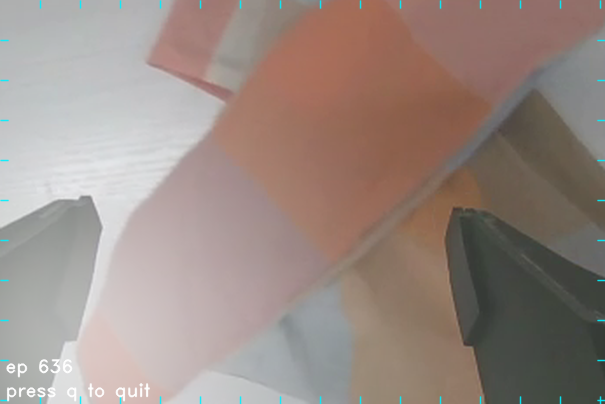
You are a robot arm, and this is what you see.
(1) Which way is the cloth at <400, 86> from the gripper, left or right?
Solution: right
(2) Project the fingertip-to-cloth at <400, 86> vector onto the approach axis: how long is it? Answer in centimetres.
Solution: 14.2
